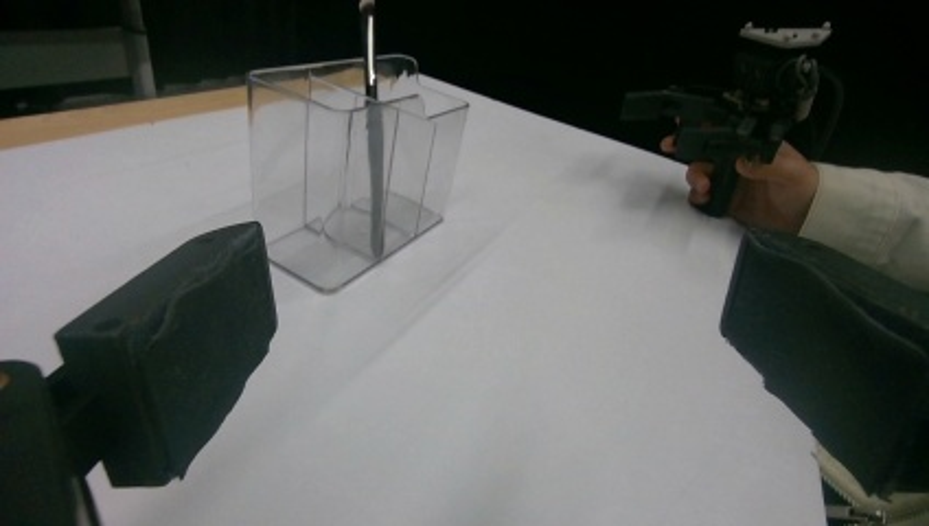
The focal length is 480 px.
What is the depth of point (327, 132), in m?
0.210
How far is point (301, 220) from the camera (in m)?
0.244
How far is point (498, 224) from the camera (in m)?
0.368
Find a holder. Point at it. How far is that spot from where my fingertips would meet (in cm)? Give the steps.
Where the fingertips would meet: pixel (485, 242), depth ~ 10.8 cm
Holder: pixel (353, 165), depth ~ 22.5 cm
Forward = object depth - fingertip depth = 22.5 - 10.8 = 11.7 cm
Right of the fingertips ~ -5.7 cm
Down from the fingertips ~ -4.2 cm
Straight-line distance = sqrt(forward**2 + right**2 + down**2) = sqrt(11.7**2 + (-5.7)**2 + (-4.2)**2) = 13.7 cm
